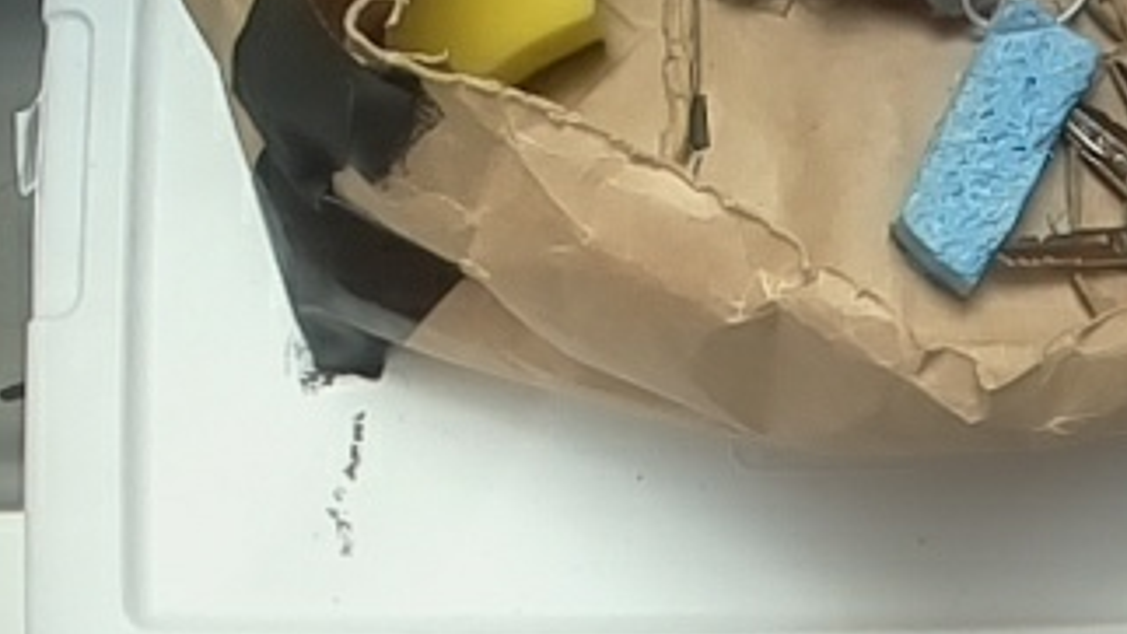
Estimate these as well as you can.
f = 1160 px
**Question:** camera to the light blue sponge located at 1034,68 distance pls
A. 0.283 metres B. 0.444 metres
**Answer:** A

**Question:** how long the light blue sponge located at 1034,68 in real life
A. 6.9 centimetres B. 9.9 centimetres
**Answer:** A

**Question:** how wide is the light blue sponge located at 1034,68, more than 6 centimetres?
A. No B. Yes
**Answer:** A

